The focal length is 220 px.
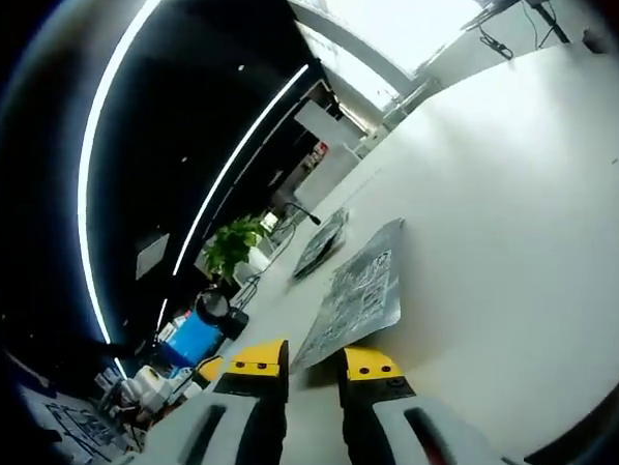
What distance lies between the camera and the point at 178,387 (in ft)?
0.850

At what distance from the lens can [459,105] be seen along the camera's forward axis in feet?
0.962

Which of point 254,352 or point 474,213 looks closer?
point 254,352

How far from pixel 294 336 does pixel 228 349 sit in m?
0.339

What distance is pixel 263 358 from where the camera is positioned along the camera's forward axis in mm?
84

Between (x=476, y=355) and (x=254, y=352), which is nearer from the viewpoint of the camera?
(x=476, y=355)

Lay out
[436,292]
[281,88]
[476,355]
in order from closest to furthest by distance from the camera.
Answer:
[476,355]
[436,292]
[281,88]

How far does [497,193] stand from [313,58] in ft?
15.158

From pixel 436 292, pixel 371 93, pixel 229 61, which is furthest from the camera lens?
pixel 371 93

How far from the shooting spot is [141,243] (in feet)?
10.120

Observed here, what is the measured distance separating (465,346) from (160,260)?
202.44 inches

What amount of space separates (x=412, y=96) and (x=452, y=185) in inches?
66.01

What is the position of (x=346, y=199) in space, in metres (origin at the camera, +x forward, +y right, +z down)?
(0.583, 0.099, -0.090)

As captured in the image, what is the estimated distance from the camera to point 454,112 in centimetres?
28.6

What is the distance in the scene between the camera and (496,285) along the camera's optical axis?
7.3 centimetres

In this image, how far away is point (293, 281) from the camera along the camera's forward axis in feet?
1.348

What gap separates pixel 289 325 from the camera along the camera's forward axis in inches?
10.40

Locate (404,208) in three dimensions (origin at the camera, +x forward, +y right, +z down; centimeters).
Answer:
(22.3, 10.3, -2.7)

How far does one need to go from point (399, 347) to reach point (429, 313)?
0.99 inches

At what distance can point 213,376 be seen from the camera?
27.5 centimetres

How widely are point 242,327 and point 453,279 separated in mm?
489

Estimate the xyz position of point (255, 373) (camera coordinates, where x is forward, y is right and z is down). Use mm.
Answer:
(73, -23, 56)

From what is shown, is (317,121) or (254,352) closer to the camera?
(254,352)
